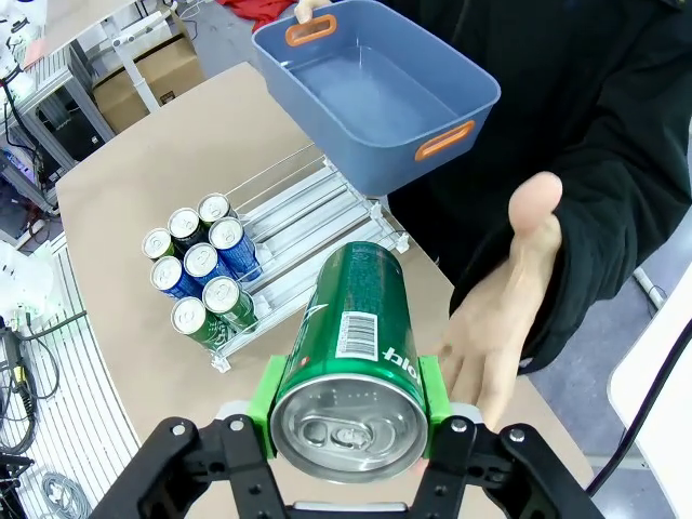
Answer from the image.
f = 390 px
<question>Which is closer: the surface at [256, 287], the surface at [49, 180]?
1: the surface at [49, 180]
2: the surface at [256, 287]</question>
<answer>2: the surface at [256, 287]</answer>
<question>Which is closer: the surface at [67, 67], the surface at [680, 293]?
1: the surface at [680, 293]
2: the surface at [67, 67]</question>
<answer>1: the surface at [680, 293]</answer>
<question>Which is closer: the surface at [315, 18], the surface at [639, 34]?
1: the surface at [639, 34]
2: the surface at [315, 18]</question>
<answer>1: the surface at [639, 34]</answer>
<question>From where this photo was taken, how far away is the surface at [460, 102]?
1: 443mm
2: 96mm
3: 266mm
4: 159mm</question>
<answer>1: 443mm</answer>
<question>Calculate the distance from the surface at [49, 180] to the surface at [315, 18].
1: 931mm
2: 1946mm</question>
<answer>2: 1946mm</answer>
